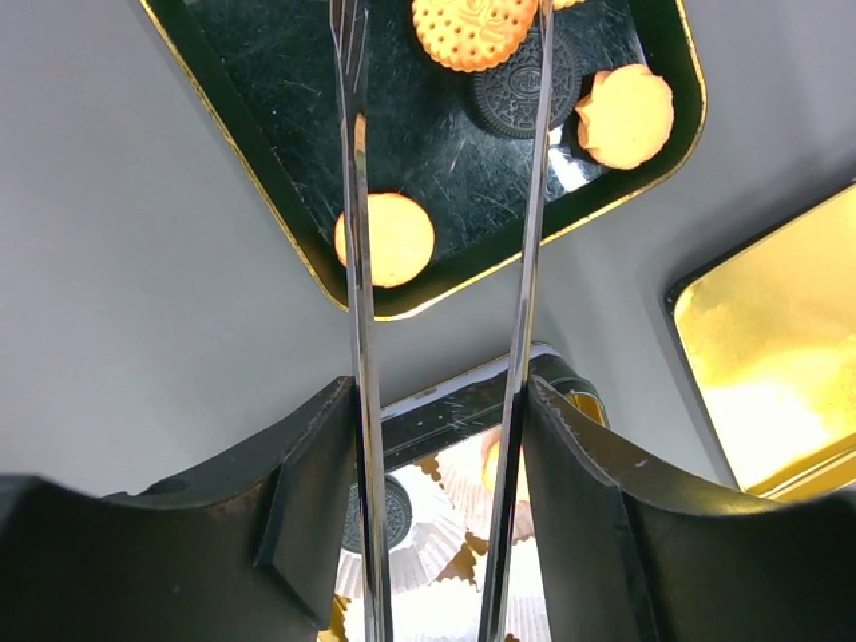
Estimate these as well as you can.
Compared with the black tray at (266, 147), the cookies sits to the right in the photo.
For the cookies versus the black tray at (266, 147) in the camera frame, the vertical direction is up.
